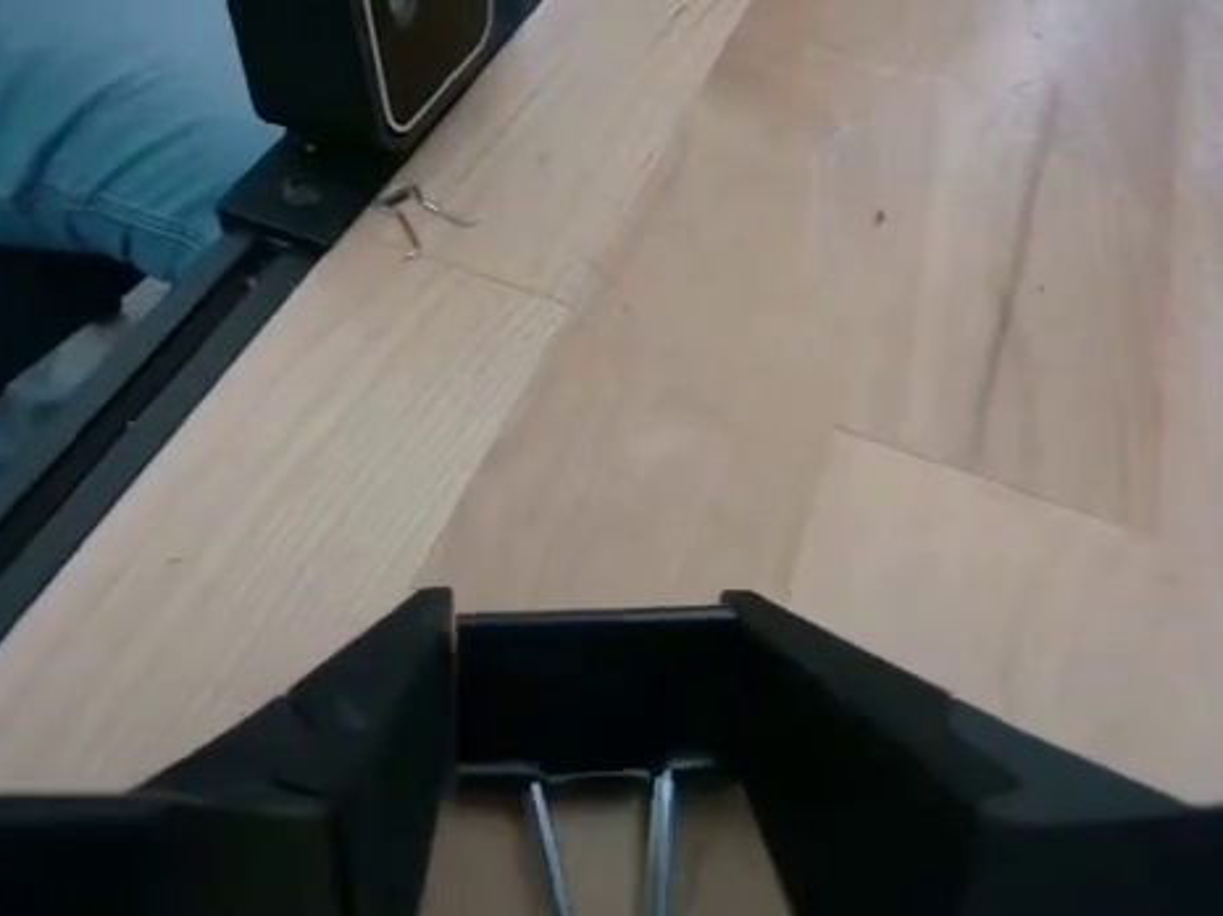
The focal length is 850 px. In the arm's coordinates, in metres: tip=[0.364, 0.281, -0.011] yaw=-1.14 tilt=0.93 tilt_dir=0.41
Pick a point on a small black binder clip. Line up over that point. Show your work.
Small black binder clip: at (595, 690)
Going straight down, the gripper lands at: (582, 620)
Gap right in the picture: about 0.000 m
Gap up in the picture: about -0.011 m
Picture right, in the arm's axes = (cos(yaw), sin(yaw)) = (cos(-1.14), sin(-1.14)) = (0.418, -0.909)
Picture up, in the arm's axes = (-sin(yaw), cos(yaw)) = (0.909, 0.418)
Move = gap right * picture right + gap up * picture up = 0.000 * (0.418, -0.909) + (-0.011) * (0.909, 0.418) = (-0.010, -0.005) m
Target = tip + move = (0.364, 0.281) + (-0.010, -0.005) = (0.354, 0.276) m
Length of the move = sqrt((-0.010)^2 + (-0.005)^2) = 0.011 m
Lined up already (within 0.02 m)? 0.011 < 0.02, so yes
